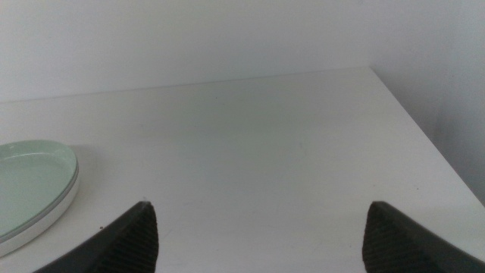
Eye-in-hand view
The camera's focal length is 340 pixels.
Aligning the TCP with the mint green bowl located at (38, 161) requires a shift to the left.
The approach depth from the fingertips to the mint green bowl is about 29.8 centimeters.
